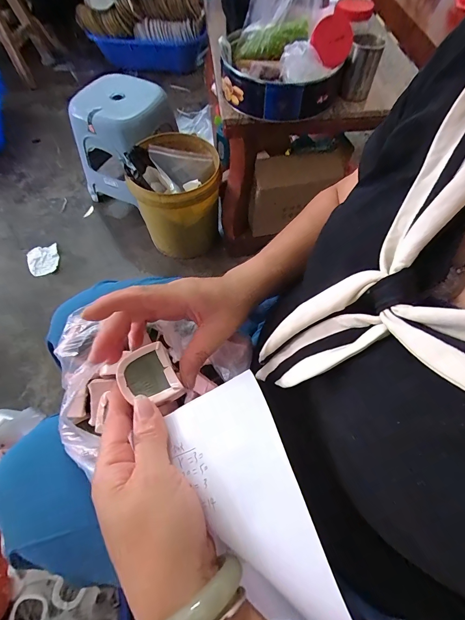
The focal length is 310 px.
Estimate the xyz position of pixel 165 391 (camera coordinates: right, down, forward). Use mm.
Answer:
(-50, 62, 238)

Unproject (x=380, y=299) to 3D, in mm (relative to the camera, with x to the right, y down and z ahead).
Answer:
(82, -5, 174)

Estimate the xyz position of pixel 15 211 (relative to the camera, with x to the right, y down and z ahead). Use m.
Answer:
(-0.843, -0.380, 1.246)

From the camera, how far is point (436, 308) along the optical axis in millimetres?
149

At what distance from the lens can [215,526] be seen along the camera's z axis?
19.0 centimetres

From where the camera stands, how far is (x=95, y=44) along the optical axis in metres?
1.731

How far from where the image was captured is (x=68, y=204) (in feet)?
4.202

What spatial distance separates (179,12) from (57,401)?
1.807m

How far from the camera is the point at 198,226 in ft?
3.468

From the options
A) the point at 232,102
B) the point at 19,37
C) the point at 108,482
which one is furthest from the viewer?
the point at 19,37

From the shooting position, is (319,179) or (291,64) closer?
(291,64)

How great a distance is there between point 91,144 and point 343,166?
0.812 meters

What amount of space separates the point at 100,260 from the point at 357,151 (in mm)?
938

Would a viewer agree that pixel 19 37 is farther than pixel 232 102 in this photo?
Yes

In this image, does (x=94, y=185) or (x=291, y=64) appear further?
(x=94, y=185)

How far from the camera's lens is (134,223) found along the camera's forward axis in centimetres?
123.1

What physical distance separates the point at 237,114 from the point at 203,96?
1164mm

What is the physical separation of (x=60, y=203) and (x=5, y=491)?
123.2 cm

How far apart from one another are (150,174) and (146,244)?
11.52 inches

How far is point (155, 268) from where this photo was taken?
3.643 feet

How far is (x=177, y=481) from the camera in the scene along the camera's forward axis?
0.621 feet

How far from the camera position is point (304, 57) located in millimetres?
608

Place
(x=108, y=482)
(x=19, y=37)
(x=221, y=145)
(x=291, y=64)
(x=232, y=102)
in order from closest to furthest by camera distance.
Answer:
(x=108, y=482) → (x=291, y=64) → (x=232, y=102) → (x=221, y=145) → (x=19, y=37)
